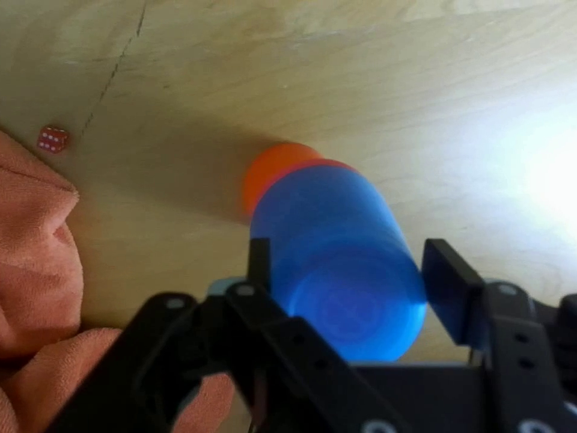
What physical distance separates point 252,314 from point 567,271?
16.10 inches

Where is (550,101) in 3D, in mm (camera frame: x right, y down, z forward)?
(207, -91, 362)

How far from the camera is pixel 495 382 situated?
0.082 meters

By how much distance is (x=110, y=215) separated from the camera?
0.342 meters

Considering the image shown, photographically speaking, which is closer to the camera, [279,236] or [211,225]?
[279,236]

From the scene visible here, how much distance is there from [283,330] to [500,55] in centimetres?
32.8

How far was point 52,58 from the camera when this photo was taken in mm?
298

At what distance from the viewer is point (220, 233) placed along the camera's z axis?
36.0 cm

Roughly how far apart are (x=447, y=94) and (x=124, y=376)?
0.328 meters

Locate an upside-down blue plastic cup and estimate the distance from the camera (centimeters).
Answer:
(335, 234), 15.6 centimeters

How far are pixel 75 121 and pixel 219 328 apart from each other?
0.262 metres

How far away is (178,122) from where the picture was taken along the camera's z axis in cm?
32.6

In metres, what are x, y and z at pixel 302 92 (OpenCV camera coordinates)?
(0.010, -0.092, 0.331)

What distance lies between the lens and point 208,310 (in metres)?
0.120

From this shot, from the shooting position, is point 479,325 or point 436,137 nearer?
point 479,325

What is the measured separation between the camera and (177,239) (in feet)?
1.171

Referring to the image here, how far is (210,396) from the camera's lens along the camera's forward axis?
0.384 meters

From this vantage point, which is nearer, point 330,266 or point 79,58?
point 330,266
